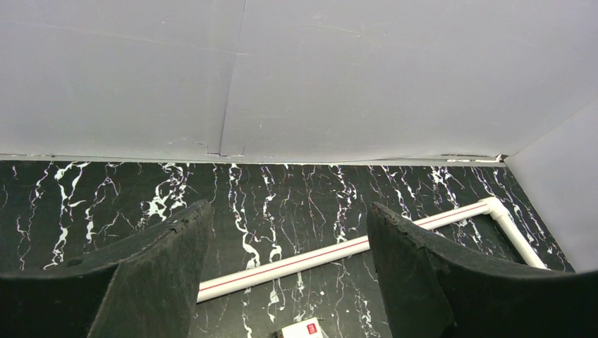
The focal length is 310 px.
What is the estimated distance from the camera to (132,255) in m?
0.080

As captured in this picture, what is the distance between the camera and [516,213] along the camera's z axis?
71.5 cm

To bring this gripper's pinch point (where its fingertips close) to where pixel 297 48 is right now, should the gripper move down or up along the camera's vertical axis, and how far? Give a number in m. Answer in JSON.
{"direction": "up", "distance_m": 0.190}

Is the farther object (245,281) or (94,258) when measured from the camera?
(245,281)

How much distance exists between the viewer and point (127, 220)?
0.477 metres

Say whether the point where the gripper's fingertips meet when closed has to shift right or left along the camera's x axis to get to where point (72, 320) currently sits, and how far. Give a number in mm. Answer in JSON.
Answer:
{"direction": "left", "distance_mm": 40}

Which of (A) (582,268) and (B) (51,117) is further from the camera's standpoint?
(A) (582,268)

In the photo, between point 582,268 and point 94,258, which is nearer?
point 94,258

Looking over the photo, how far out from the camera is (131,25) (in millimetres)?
358

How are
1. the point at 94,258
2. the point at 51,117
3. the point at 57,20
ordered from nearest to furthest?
the point at 94,258
the point at 57,20
the point at 51,117

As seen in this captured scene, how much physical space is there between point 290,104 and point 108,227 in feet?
1.134

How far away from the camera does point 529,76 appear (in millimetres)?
573

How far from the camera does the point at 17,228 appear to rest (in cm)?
43.1

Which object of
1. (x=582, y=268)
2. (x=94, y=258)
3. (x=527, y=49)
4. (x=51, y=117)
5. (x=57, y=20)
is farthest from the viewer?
(x=582, y=268)

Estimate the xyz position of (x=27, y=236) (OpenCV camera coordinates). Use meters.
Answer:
(-0.379, 0.091, 0.428)

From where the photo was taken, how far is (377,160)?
0.692m

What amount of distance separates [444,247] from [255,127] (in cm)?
47.4

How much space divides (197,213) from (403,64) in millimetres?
463

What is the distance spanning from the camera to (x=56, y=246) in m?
0.431

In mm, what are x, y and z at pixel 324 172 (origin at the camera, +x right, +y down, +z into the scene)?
(63, 0, 633)

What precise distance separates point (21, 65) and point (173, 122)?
196mm

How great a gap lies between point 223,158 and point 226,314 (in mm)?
276

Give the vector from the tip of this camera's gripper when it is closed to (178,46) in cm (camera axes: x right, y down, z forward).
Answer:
(-14.6, -17.9, 24.0)

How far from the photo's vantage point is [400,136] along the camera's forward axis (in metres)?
0.652

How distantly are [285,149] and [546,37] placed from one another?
1.585 feet

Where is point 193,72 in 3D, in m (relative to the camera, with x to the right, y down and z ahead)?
(-0.139, -0.140, 0.424)

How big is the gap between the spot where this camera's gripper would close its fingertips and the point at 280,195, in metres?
0.427
